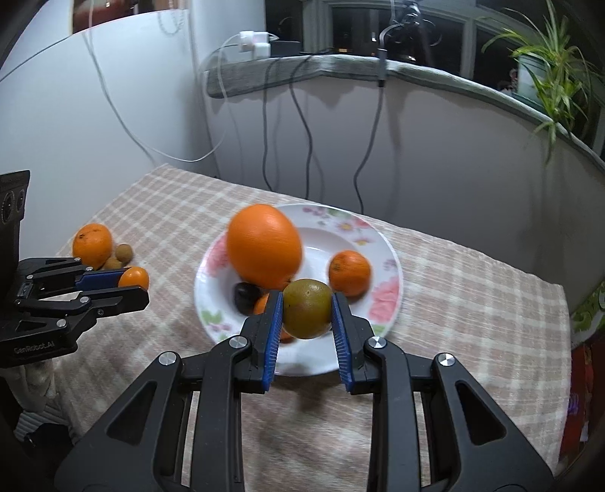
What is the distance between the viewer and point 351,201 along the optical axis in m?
0.500

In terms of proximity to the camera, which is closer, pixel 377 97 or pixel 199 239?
pixel 199 239

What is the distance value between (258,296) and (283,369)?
7.0cm

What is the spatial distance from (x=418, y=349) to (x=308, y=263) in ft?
0.437

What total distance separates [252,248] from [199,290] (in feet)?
0.198

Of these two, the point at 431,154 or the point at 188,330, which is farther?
the point at 431,154

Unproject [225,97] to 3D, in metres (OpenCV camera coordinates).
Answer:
(-0.181, -0.326, 0.443)

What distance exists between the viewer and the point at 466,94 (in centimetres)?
24.4

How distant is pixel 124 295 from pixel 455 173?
0.476 meters

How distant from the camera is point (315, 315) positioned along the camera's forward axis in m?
0.112

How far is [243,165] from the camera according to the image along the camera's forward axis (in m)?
0.585

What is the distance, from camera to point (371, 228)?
225mm

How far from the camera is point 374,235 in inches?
8.66

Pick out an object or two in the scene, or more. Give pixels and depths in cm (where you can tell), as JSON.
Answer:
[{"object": "green fruit", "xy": [307, 313], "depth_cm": 11.2}, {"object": "plate", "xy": [381, 299], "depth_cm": 17.6}, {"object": "big orange", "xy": [264, 246], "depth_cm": 17.7}, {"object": "small mandarin", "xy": [262, 305]}]

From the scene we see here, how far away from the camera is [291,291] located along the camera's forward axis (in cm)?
11.9

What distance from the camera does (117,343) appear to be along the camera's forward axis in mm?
163

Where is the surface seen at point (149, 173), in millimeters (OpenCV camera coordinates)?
(-347, -148, 424)

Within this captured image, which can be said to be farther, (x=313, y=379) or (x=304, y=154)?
(x=304, y=154)
